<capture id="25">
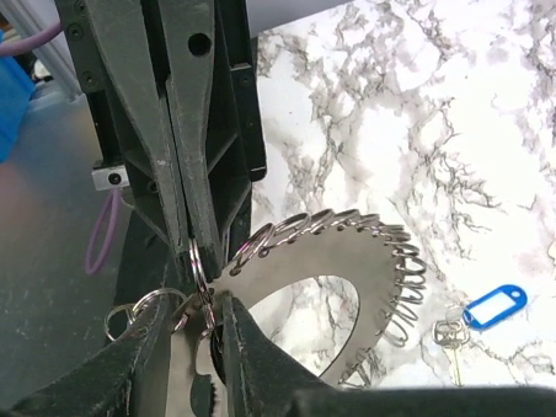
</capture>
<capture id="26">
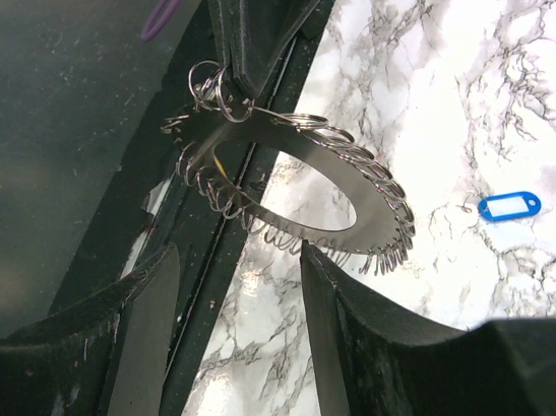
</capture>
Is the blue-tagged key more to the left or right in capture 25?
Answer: right
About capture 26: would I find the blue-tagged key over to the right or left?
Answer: right
